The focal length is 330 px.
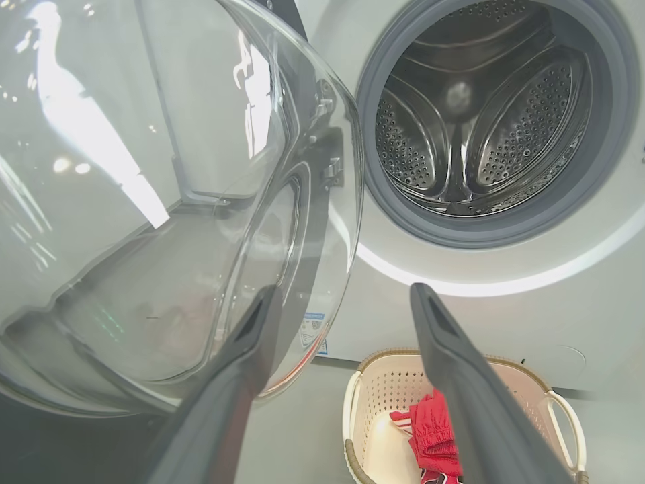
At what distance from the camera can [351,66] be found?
0.370 m

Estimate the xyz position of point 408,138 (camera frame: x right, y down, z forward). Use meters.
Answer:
(0.196, -0.232, 0.711)

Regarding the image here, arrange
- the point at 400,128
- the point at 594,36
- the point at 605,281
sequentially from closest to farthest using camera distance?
1. the point at 594,36
2. the point at 605,281
3. the point at 400,128

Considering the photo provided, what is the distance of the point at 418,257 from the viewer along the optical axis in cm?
48.3

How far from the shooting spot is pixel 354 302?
53.6 cm

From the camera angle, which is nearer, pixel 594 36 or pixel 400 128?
pixel 594 36

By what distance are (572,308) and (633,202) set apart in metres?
0.168

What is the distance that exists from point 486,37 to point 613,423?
0.699m

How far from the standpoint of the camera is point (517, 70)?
54.0cm

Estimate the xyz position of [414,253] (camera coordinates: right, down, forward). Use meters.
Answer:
(0.141, 0.019, 0.481)

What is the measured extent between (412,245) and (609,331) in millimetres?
318

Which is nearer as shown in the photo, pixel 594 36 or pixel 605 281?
pixel 594 36

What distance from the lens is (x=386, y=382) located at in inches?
19.94

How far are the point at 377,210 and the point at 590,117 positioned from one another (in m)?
0.279

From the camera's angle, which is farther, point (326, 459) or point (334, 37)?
point (326, 459)

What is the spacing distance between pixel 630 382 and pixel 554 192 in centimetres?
46.3

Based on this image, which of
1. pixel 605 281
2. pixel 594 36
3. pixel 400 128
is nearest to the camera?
pixel 594 36

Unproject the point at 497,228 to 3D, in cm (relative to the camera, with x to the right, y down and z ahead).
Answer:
(24.1, -1.7, 42.7)

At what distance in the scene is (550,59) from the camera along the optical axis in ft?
1.604

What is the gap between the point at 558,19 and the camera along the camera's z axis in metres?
0.313

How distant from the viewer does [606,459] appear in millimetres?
454

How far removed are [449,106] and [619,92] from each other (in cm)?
38.8

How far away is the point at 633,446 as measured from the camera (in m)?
0.465
